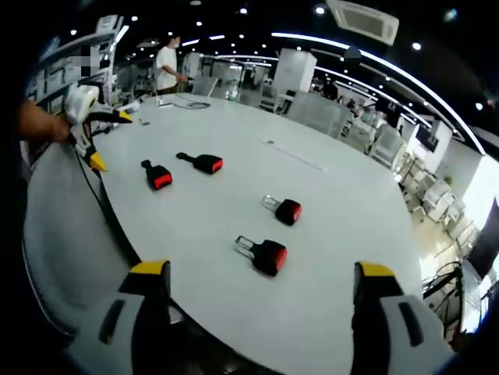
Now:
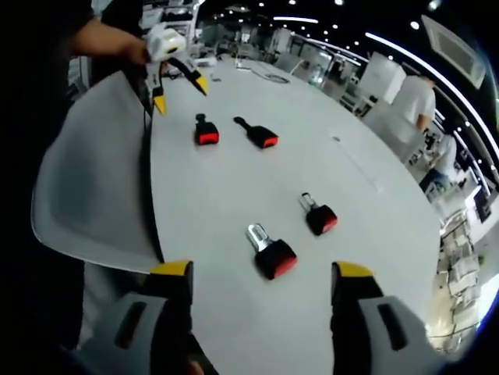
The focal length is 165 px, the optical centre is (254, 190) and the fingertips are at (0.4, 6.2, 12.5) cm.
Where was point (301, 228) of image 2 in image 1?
[275, 224]
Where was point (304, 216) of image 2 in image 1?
[273, 214]
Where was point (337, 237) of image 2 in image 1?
[307, 221]
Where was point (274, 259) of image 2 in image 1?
[268, 257]
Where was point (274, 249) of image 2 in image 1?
[265, 251]
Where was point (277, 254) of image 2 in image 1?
[268, 253]
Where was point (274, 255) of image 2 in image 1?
[267, 254]
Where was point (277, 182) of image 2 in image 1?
[236, 197]
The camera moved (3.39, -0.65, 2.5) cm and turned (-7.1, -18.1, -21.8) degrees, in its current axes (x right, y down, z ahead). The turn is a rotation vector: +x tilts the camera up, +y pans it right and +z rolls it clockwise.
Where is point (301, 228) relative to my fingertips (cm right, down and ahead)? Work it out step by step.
Same point in image 1: (275, 224)
Lens distortion: too large to triangulate
Estimated depth ≈ 28.1 cm
Right of the camera ≈ 8.3 cm
Down from the camera ≈ 6.8 cm
Offset = (right, down, depth) - fingertips = (8.3, 6.8, 28.1) - (0.4, 6.2, 12.5) = (7.9, 0.6, 15.6) cm
Between the fingers? no
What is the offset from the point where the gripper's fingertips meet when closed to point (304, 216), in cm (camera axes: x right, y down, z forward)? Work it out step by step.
Same point in image 1: (273, 214)
Lens distortion: too large to triangulate
Estimated depth ≈ 29.9 cm
Right of the camera ≈ 9.3 cm
Down from the camera ≈ 4.8 cm
Offset = (right, down, depth) - fingertips = (9.3, 4.8, 29.9) - (0.4, 6.2, 12.5) = (8.9, -1.4, 17.4) cm
Between the fingers? no
